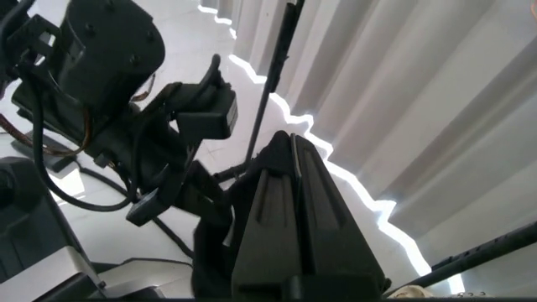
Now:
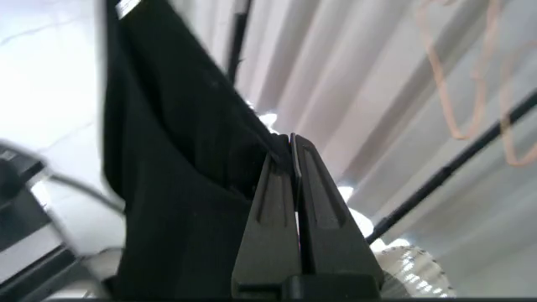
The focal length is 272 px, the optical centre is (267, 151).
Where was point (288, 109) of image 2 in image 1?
[330, 113]
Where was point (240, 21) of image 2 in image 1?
[290, 15]
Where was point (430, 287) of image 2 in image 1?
out of view
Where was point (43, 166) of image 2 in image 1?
[75, 158]
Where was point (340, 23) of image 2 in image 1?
[402, 19]
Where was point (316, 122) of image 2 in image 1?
[362, 128]
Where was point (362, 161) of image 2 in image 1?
[413, 177]
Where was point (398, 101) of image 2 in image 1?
[468, 113]
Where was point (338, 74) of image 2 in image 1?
[394, 77]
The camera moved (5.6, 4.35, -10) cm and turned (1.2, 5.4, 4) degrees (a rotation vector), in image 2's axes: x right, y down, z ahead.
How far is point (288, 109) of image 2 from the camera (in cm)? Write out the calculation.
Same point in image 1: (330, 113)
Lens distortion: small
Without the rotation = (330, 113) rotated by (-1.2, -5.4, -4) degrees = (301, 116)
Disparity in x = 301 - 288 = 13 px
Pixels from centre = 301 - 267 = 34 px
Depth = (focal length × move right - pixels from centre × move ahead) / disparity = (272 × 5.6 - 34 × (-10)) / 13 = (1523.2 - (-340)) / 13 = 1863.2 / 13 = 143.3 cm
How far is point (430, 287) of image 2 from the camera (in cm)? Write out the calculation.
Same point in image 1: out of view, so can't triangulate
Depth ≈ 75.3 cm
